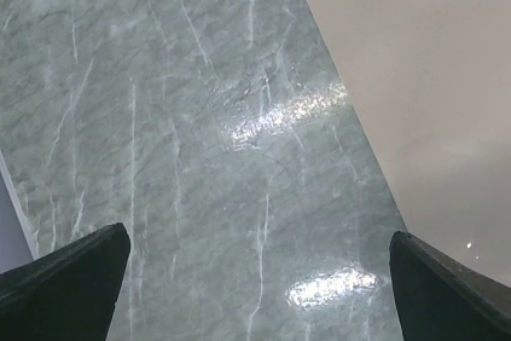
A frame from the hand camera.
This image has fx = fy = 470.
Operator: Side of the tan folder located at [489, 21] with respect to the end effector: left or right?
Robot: right
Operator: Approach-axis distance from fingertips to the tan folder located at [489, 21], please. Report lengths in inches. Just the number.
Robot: 7.6
